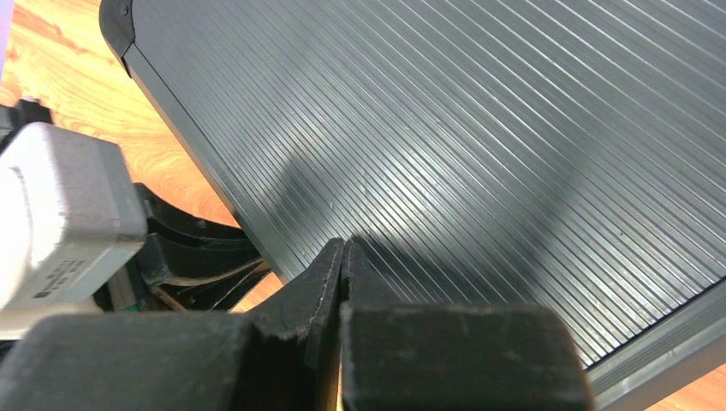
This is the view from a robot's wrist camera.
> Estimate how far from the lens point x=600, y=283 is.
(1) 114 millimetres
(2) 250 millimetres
1
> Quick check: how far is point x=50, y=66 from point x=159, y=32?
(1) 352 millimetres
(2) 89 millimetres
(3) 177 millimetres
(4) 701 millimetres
1
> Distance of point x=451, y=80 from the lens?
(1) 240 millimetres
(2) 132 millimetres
2
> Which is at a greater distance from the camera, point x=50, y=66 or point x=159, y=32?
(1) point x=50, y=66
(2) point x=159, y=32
1
